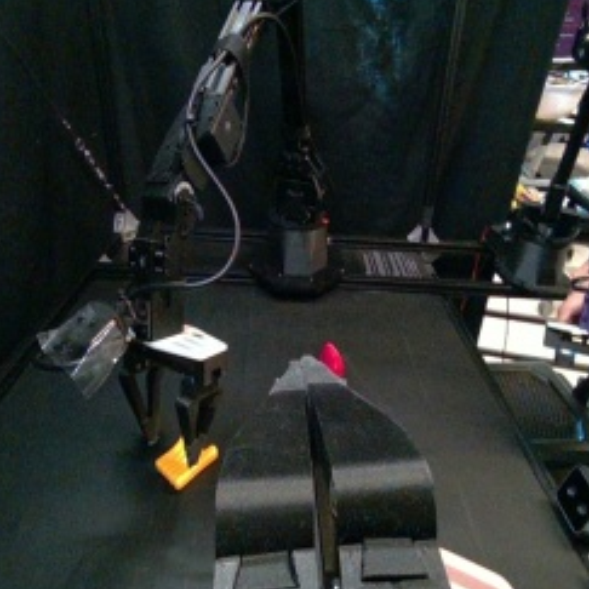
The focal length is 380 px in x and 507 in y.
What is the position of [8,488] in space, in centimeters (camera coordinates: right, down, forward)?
(-35.3, 17.9, 45.9)

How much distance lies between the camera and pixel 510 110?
937mm

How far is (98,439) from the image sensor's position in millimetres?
516

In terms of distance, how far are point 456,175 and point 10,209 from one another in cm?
101.5

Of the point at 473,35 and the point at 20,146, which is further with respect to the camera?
the point at 473,35

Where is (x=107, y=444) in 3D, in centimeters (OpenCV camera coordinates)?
(-25.3, 15.3, 50.8)

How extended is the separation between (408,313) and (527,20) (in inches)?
24.10

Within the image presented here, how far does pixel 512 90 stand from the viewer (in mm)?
927

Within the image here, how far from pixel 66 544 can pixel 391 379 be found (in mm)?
467

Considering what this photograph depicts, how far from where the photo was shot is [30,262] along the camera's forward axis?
2.236 feet

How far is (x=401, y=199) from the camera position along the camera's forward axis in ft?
3.39

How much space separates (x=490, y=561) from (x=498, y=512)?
56 millimetres

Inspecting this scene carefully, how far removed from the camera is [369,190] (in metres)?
1.03

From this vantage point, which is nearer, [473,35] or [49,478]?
[49,478]

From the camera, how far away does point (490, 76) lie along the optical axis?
0.94 meters

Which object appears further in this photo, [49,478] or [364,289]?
[364,289]

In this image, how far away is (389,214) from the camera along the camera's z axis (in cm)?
104.8
